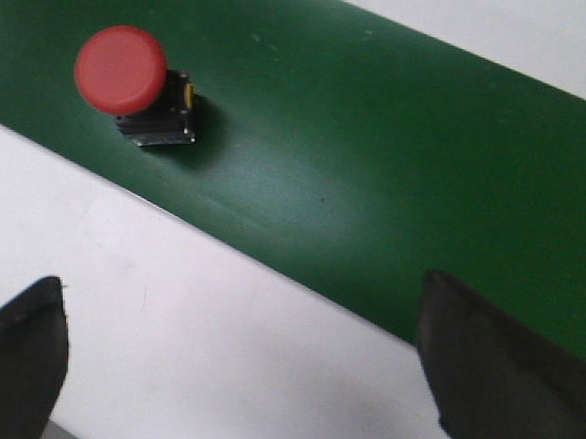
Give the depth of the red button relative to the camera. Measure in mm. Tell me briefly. Approximately 211 millimeters.
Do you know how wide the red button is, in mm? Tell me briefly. Somewhere near 36 millimeters.
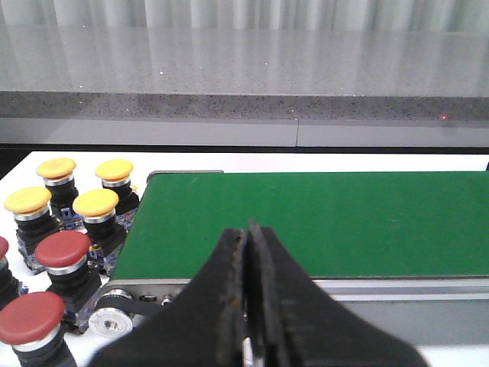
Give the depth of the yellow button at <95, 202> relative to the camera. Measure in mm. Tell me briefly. Approximately 338 millimeters.
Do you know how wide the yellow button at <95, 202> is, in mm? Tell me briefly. Somewhere near 38 millimeters.
